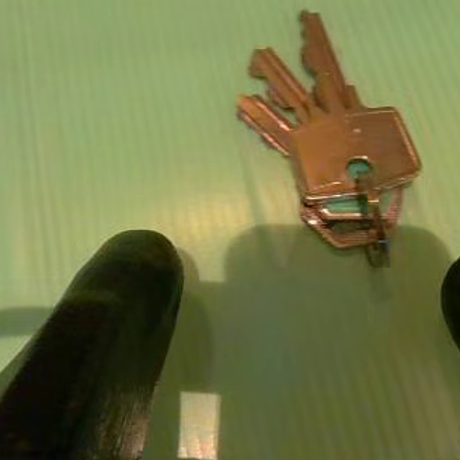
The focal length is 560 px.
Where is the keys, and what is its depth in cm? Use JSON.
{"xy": [328, 146], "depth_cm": 12.8}
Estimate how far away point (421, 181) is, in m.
0.133
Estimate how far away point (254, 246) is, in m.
0.129
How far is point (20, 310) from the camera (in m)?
0.127
